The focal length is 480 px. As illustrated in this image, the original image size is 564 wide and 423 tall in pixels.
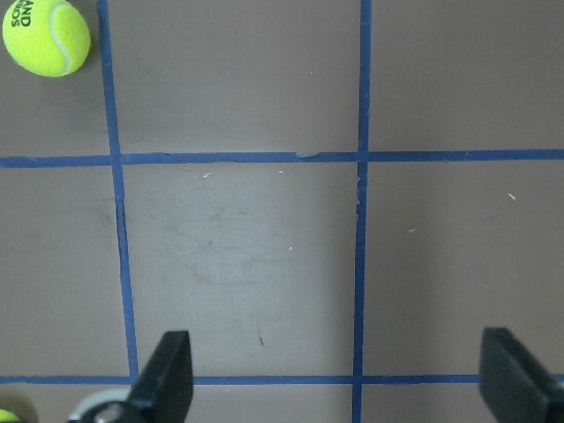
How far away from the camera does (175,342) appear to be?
0.135m

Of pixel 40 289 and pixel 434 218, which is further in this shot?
pixel 40 289

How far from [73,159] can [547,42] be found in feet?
1.513

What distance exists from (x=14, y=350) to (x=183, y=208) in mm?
244

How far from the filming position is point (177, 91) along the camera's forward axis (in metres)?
0.460

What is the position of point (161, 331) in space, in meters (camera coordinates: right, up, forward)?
(-0.127, -0.127, 0.508)

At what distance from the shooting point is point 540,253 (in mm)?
475

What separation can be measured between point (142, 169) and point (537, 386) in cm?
42.5

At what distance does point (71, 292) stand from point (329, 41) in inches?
14.19

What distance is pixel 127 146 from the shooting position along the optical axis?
47.2cm

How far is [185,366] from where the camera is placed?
0.137 meters

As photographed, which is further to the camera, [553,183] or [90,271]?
[90,271]

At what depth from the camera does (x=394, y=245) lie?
47.9cm

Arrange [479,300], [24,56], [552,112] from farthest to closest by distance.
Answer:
[479,300] > [552,112] > [24,56]

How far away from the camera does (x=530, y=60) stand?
1.445 feet

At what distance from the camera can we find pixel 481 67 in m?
0.444

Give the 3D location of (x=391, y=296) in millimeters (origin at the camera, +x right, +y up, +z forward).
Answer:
(113, -88, 490)

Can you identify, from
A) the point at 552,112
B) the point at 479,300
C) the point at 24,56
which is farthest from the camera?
the point at 479,300

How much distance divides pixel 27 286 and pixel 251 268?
233 millimetres

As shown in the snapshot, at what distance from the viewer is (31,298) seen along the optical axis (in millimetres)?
507

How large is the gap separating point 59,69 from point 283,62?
0.194 m

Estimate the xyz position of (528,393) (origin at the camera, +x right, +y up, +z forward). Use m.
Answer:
(0.058, -0.043, 0.109)

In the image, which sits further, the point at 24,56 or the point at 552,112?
the point at 552,112
